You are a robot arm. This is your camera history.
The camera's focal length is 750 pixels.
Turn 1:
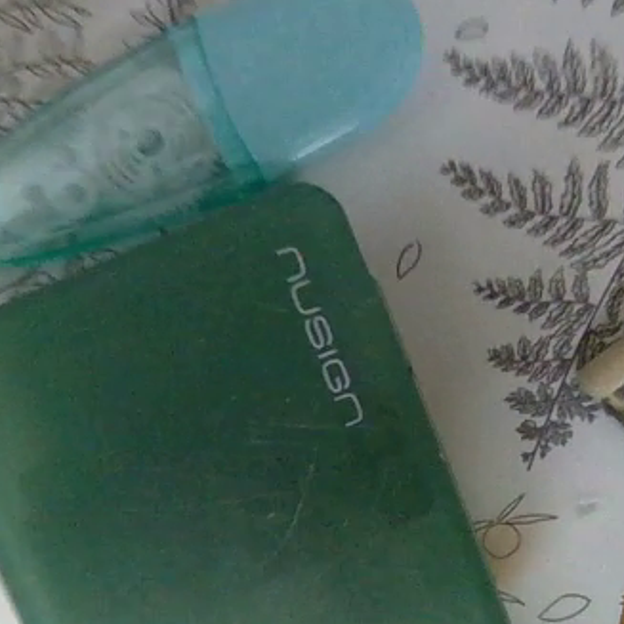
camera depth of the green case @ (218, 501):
10.6 cm
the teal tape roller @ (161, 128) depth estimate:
11.4 cm
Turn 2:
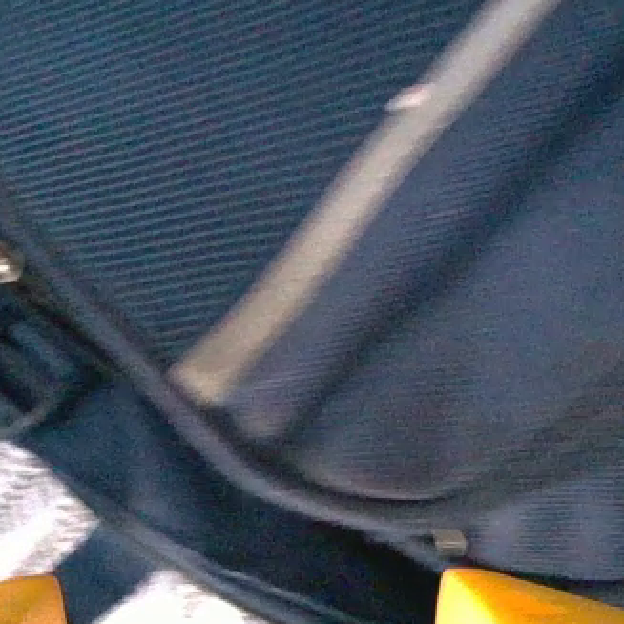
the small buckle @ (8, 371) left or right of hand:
Left
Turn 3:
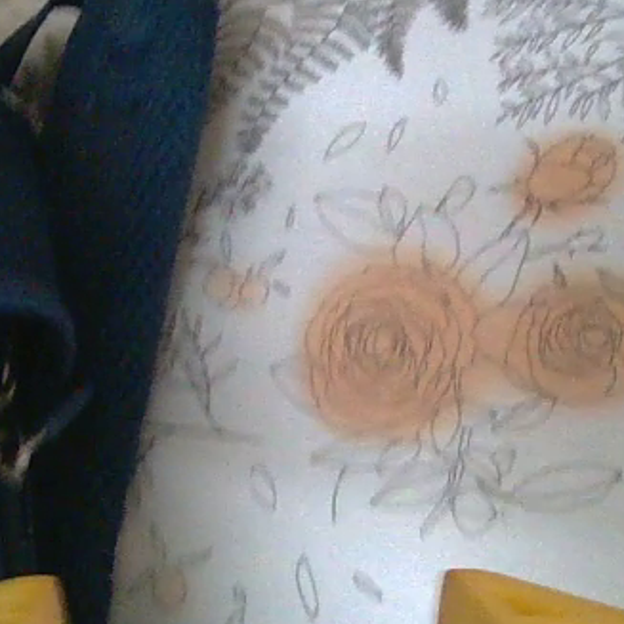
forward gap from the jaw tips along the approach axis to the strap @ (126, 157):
12.3 cm
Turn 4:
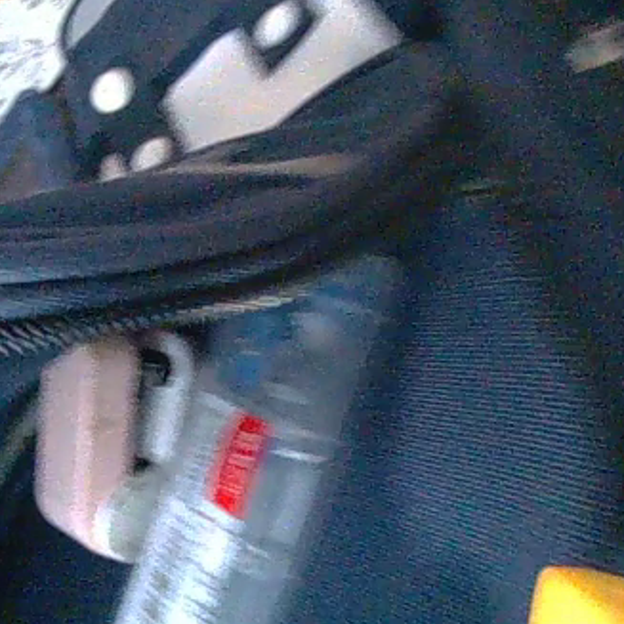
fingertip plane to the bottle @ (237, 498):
7.8 cm
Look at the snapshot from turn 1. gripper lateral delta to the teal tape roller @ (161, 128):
Left 1.3 cm
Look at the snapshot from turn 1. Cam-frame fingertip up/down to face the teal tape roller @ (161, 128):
Up
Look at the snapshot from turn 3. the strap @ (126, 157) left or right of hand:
Left
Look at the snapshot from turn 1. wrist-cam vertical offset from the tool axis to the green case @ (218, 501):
Up 0.4 cm
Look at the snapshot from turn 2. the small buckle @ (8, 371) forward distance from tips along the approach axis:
12.9 cm
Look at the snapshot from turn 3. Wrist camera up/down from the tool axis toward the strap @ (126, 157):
Up
